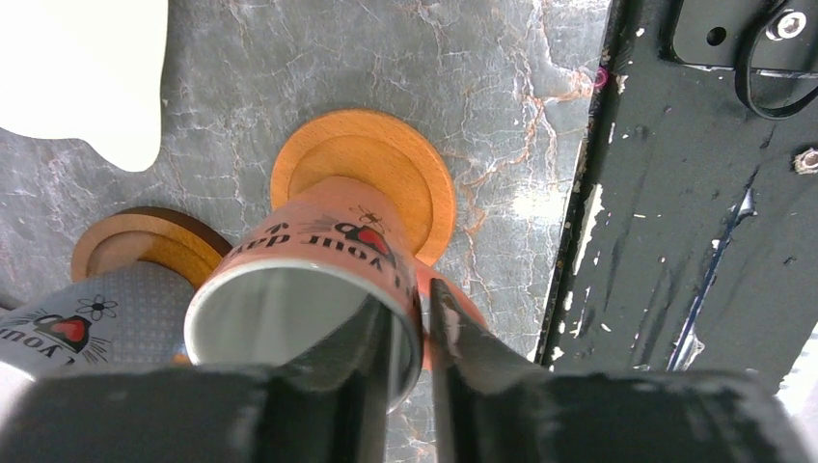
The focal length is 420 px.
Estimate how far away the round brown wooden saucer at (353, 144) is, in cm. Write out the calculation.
Actual size: about 8.3 cm
Opposite edges: (285, 144), (455, 206)
Size in the image = sqrt((455 - 285)^2 + (206 - 144)^2) = 181 px
Depth = focal length * actual size / size in the image = 420 * 8.3 / 181 = 19.3 cm
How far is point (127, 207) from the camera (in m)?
0.225
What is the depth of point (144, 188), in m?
0.218
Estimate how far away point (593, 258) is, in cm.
19.9
